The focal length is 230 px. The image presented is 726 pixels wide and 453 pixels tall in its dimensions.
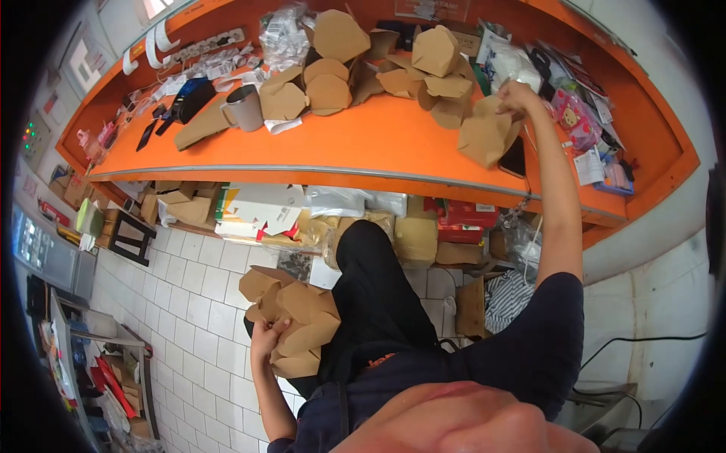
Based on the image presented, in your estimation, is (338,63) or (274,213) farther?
(274,213)

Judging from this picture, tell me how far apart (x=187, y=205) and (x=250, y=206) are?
459 mm

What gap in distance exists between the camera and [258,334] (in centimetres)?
40.9

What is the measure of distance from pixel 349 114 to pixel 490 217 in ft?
1.826

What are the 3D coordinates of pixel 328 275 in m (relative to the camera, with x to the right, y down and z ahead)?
(-0.217, 0.289, 1.210)

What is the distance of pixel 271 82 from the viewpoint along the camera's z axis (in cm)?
46.8

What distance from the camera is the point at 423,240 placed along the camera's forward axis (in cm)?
93.9

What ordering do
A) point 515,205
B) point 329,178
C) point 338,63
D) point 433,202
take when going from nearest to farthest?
point 338,63 < point 515,205 < point 433,202 < point 329,178

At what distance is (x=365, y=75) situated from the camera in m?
0.615

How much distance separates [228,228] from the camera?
105.0 cm

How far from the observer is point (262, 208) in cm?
102.4

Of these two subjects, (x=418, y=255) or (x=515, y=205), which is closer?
(x=515, y=205)

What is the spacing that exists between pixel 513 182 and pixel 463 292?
76.5 cm

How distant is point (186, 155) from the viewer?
0.497 metres

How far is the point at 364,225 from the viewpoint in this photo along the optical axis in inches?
26.48

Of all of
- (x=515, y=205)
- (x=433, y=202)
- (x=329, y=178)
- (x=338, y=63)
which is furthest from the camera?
(x=329, y=178)

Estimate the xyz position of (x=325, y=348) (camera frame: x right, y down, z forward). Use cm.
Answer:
(-10.6, 31.0, 50.2)

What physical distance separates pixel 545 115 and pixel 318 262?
46.80 inches

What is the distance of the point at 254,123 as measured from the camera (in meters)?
0.510

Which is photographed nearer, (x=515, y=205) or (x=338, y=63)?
(x=338, y=63)

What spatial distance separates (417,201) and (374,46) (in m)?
0.678

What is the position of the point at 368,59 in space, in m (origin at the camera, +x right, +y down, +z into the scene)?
(0.000, -0.558, 0.657)

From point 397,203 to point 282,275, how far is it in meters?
0.602
